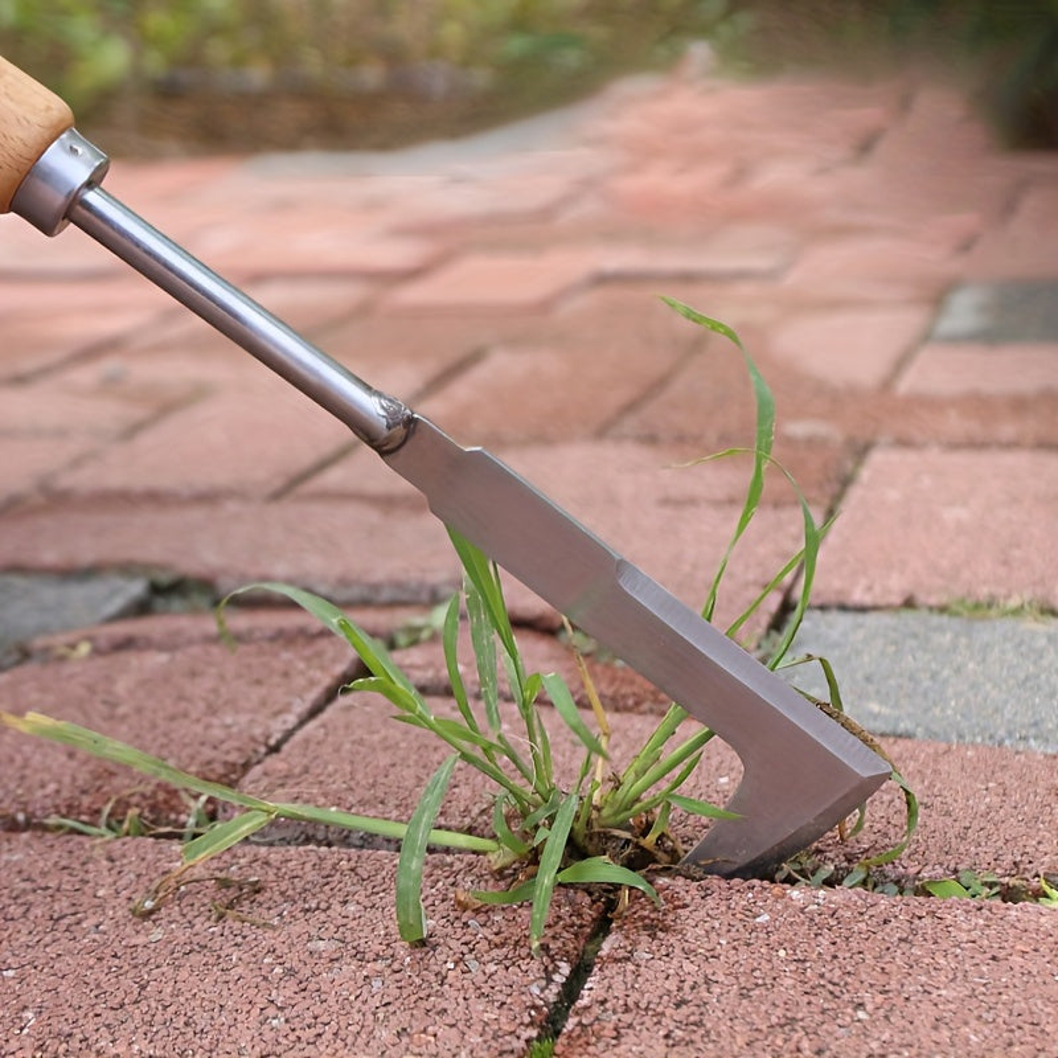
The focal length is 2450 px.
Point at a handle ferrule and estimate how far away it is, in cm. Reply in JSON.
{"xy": [58, 181], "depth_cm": 56.2}
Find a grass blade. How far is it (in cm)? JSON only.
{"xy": [759, 441], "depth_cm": 59.6}
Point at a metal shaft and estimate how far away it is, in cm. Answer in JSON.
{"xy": [199, 287], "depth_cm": 56.3}
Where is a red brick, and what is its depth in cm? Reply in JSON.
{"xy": [217, 447], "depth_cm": 106.8}
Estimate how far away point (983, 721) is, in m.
0.688
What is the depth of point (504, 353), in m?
1.225
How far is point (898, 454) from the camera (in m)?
0.957
